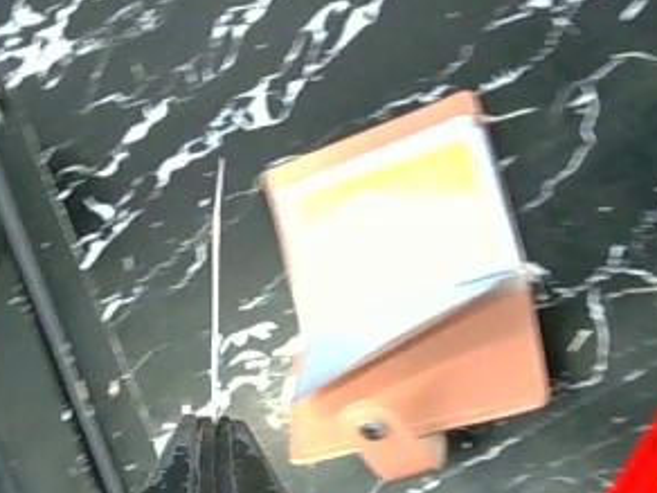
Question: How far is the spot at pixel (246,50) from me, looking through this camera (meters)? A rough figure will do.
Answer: 0.47 meters

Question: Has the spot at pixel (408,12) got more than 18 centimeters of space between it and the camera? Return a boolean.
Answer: True

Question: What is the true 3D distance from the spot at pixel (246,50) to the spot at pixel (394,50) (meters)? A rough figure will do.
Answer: 0.08 meters

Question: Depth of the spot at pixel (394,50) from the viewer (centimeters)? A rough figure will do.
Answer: 43 centimeters

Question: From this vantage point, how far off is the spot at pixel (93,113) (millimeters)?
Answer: 503 millimeters

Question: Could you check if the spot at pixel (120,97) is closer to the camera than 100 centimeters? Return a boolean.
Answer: True

